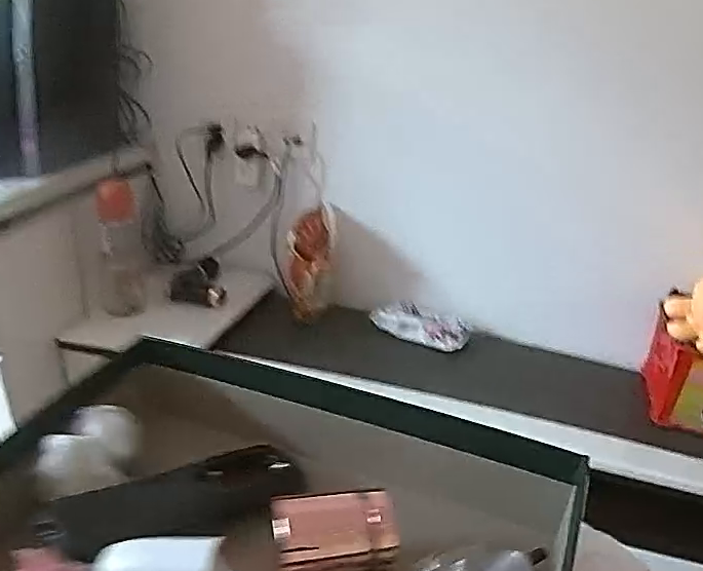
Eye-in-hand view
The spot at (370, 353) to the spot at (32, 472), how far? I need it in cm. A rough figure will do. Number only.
89
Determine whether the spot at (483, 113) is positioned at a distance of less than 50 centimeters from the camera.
No.
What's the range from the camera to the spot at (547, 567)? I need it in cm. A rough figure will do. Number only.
29
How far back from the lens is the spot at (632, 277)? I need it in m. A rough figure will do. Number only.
1.17
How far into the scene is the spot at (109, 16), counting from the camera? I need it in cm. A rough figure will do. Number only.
116
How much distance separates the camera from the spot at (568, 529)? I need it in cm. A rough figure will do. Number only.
27
